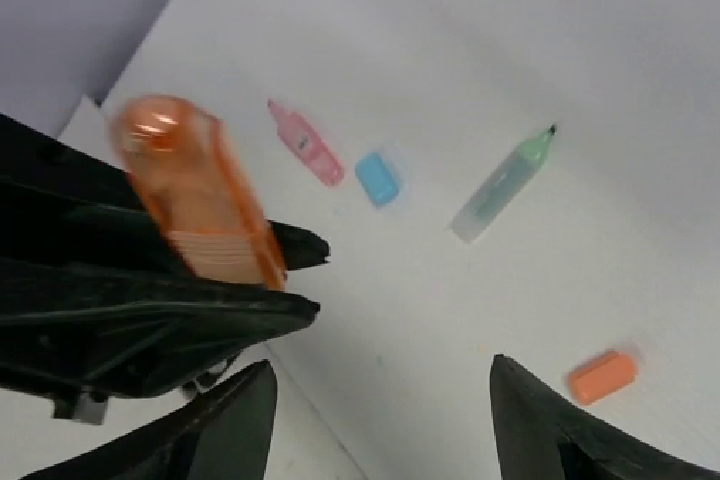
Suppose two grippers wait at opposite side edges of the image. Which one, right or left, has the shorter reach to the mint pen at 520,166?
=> right
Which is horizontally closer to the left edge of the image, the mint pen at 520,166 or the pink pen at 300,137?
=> the pink pen
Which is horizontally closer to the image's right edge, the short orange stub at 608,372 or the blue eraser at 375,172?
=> the short orange stub
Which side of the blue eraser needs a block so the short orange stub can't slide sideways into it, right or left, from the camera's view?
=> right
